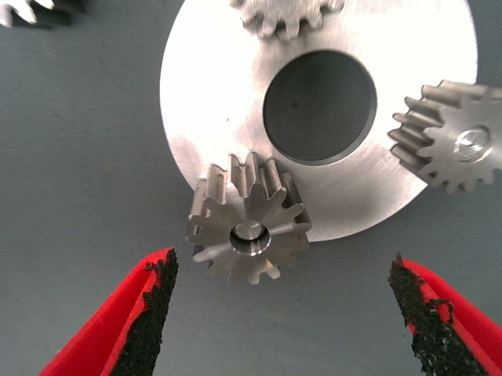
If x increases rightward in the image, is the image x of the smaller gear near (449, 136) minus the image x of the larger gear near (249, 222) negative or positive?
Positive.

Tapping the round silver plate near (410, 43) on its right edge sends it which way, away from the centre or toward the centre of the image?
Toward the centre.

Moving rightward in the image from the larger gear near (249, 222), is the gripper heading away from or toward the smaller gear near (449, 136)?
Toward.

